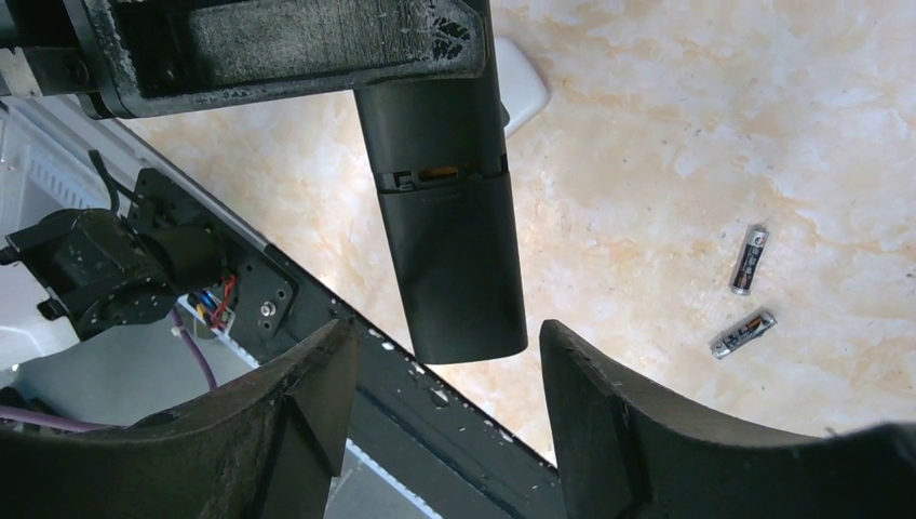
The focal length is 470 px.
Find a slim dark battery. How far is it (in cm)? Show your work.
Pixel: (755, 242)
Opposite edges: (738, 294), (760, 226)
Span in pixels = √((760 - 738)² + (294 - 226)²) = 71 px
Actual span ≈ 4.4 cm
Depth = focal length · actual span / span in pixels = 470 · 4.4 / 71 = 29.1 cm
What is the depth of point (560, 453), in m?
0.122
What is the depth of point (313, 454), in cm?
10.3
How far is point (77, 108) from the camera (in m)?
0.463
